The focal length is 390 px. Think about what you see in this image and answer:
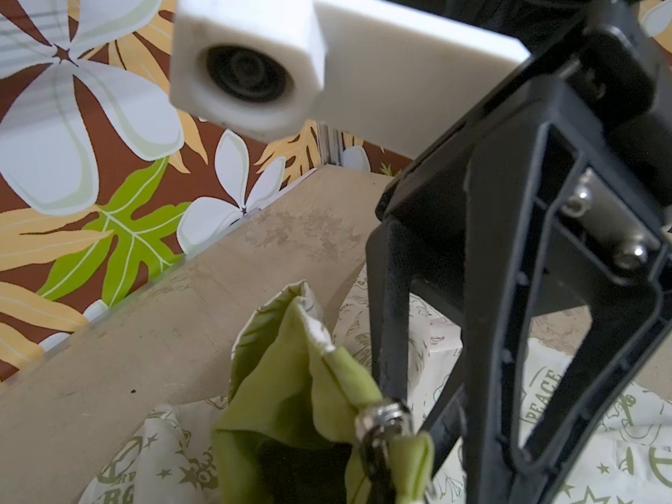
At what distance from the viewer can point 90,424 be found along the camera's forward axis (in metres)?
0.341

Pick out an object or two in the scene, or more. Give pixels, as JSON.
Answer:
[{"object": "green-lined hood", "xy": [273, 369]}, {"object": "metal zipper slider", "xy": [382, 421]}]

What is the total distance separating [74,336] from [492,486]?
0.477 metres

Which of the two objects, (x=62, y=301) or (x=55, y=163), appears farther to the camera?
(x=62, y=301)

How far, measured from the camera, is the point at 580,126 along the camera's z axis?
8.0cm

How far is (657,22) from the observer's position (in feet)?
1.389

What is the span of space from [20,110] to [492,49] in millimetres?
437

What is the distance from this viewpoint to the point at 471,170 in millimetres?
92

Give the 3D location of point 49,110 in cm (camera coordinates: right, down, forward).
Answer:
(-25.8, -12.0, 41.5)

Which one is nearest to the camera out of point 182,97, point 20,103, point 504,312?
point 504,312

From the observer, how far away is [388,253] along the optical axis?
0.128m

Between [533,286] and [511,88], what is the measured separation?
5.0 cm

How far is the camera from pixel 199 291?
18.30 inches

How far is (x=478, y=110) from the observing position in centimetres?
9.9

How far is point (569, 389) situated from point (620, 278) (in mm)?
31

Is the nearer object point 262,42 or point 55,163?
point 262,42

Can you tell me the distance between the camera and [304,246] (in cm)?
51.9

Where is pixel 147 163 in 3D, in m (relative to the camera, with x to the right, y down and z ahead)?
(-0.213, -0.095, 0.501)
